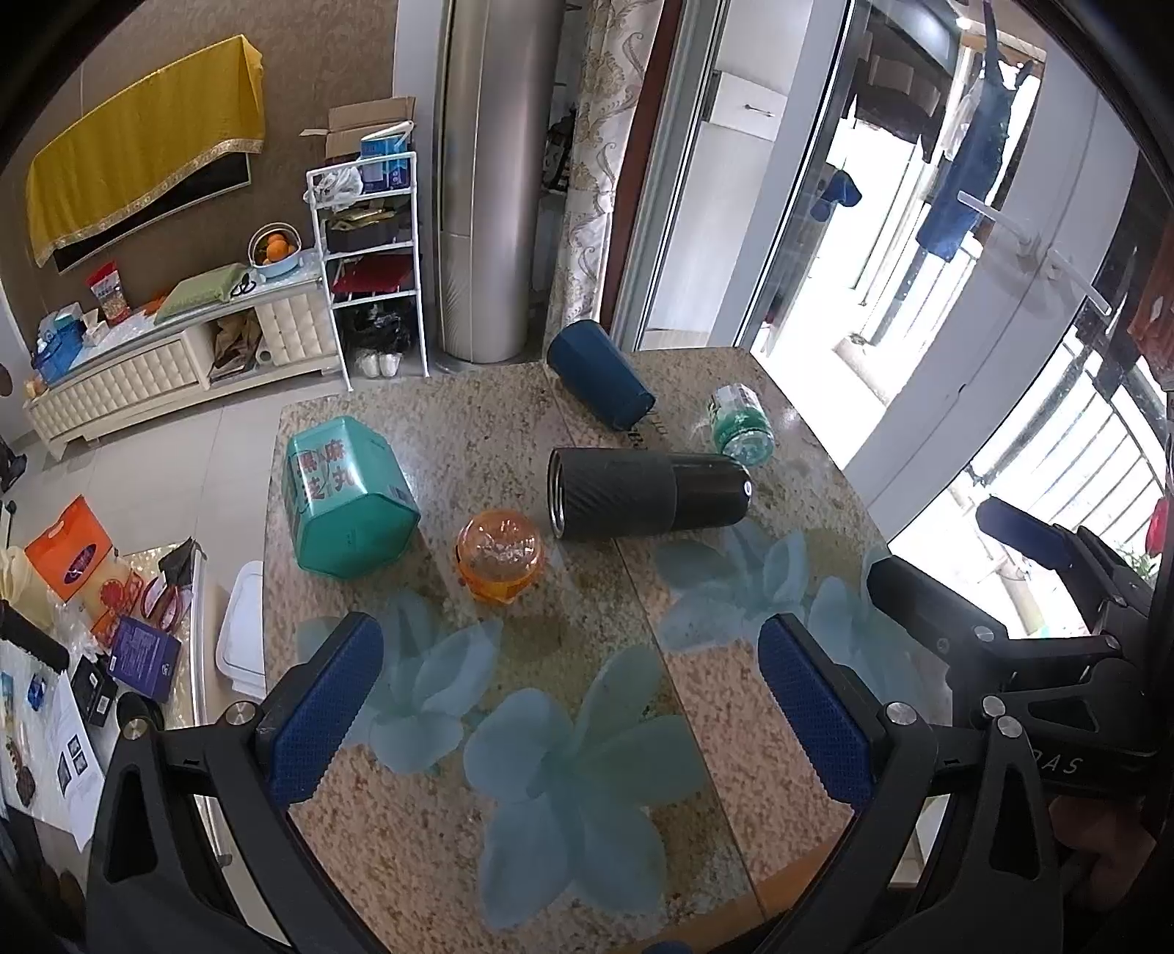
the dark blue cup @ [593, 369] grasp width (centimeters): 6.7
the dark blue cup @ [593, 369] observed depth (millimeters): 465
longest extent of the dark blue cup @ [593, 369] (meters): 0.130
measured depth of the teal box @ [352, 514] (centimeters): 29.4
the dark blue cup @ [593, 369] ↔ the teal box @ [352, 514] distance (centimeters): 28.5
